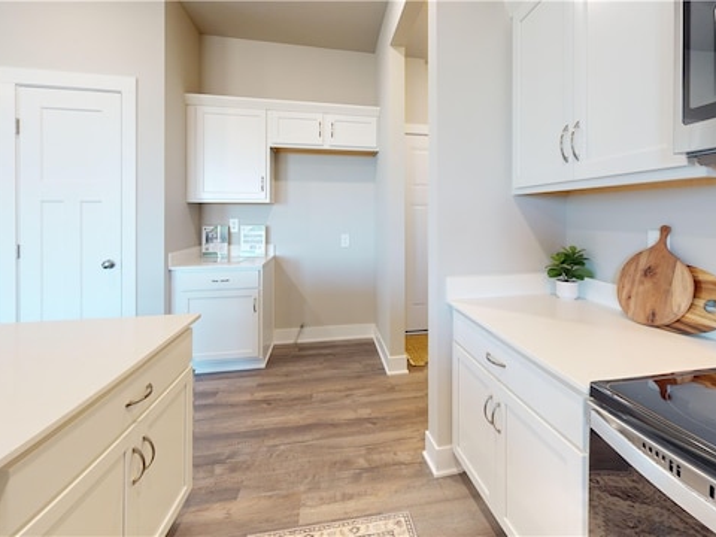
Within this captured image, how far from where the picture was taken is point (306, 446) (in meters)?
2.10

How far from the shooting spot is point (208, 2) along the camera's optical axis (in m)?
3.17

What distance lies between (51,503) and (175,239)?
2.57 meters

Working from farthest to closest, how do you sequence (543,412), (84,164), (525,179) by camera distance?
(84,164)
(525,179)
(543,412)

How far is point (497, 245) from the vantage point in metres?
1.77

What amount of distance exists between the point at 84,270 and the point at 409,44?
3.29m

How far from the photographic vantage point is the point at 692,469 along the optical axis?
1.85 ft

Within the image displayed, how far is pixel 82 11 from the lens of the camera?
111 inches

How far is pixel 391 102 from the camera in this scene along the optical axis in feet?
9.89

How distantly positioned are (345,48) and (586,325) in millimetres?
3597

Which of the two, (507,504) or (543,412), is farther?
(507,504)

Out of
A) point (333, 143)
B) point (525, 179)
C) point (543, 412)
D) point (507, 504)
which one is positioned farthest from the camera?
point (333, 143)

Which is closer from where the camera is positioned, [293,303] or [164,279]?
[164,279]

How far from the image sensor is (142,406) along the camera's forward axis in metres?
1.16

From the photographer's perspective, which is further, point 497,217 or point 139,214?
point 139,214

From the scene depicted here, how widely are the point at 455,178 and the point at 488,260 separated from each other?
417 mm

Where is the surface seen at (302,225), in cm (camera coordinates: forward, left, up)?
(391, 53, 43)

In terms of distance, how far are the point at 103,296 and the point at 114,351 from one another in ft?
6.67

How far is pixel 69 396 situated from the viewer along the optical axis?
0.89 meters

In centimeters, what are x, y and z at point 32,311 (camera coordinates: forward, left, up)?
(289, 223, -29)

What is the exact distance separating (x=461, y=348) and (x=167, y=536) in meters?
1.37

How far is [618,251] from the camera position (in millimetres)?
1523

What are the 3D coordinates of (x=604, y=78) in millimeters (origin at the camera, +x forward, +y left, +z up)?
(1163, -805, 618)
